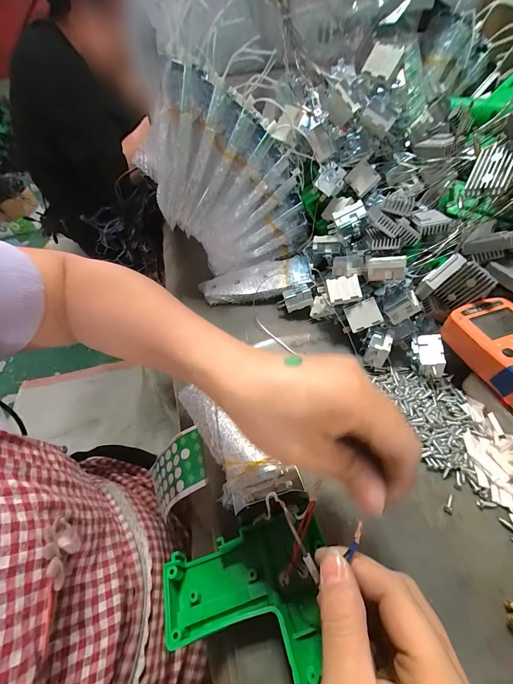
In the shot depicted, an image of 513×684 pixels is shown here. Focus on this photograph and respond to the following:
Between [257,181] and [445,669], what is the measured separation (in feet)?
1.37

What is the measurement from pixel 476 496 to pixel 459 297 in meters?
0.18

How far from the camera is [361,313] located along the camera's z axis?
321 mm

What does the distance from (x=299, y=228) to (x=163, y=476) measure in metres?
0.37

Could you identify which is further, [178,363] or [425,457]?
[425,457]

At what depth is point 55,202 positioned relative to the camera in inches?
39.39

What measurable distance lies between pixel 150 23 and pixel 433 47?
1.343ft

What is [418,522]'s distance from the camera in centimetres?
22.8

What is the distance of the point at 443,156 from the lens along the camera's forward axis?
322 millimetres

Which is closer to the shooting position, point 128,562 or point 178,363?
point 178,363

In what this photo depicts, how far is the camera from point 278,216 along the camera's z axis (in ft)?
1.32

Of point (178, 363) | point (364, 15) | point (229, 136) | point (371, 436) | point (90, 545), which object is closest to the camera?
point (371, 436)

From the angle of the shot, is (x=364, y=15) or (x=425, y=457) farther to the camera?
(x=364, y=15)

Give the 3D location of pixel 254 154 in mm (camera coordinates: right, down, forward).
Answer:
(-2, -222, 338)

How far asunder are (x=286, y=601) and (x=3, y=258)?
31.2cm

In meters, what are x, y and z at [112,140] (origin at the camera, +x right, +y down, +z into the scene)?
(-0.364, -0.510, 0.721)

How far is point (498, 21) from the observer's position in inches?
16.28

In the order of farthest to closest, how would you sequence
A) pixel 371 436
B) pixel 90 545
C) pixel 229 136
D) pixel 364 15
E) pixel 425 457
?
pixel 364 15, pixel 229 136, pixel 425 457, pixel 90 545, pixel 371 436

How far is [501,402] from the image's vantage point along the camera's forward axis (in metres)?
0.26

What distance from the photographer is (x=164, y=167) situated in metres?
0.34

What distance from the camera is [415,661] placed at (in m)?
0.12

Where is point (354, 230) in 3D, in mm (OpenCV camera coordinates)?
(119, -135, 345)

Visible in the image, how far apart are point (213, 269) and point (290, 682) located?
0.42 m
